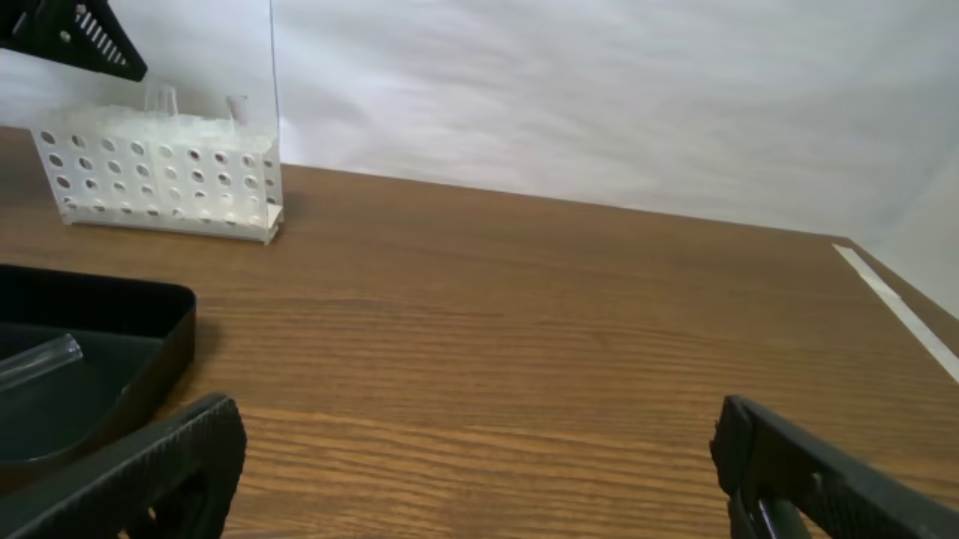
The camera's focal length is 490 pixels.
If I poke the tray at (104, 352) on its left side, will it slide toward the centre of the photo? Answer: yes
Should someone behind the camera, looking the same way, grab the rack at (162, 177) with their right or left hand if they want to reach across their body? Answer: right
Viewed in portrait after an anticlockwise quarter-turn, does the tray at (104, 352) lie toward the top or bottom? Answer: bottom
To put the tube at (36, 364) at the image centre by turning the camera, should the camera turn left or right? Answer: left
